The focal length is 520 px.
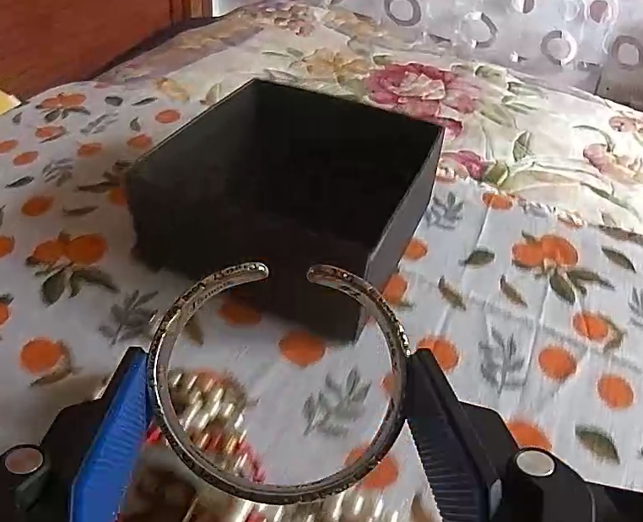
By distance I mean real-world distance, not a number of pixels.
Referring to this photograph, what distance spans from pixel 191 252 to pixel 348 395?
10.0 cm

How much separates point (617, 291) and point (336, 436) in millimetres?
191

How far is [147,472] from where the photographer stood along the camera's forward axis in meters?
0.178

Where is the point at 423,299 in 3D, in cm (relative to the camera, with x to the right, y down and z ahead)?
(5.2, 2.0, 26.3)

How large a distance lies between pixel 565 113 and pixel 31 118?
1096mm

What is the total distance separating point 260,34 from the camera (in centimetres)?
121.1

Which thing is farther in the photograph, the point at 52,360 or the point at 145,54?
the point at 145,54

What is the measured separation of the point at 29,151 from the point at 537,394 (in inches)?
14.89

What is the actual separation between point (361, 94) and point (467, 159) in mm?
317

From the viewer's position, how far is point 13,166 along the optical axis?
33.4 cm

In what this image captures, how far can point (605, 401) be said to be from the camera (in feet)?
0.718

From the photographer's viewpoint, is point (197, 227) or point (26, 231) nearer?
point (197, 227)

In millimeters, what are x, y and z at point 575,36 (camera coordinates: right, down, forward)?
(1009, -849, 1715)

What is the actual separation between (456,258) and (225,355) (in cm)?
14.0

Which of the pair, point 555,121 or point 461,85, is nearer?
point 555,121

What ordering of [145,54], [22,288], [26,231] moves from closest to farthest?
[22,288], [26,231], [145,54]

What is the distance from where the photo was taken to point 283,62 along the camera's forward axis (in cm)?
113.3

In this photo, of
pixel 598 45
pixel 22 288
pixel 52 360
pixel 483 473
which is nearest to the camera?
pixel 483 473

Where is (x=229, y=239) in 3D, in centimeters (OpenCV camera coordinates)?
(-4.0, -0.9, 22.5)

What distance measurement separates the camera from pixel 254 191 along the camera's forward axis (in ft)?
1.019

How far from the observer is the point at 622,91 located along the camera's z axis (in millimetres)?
1746

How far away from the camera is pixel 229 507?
0.512ft

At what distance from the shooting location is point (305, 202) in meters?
0.306
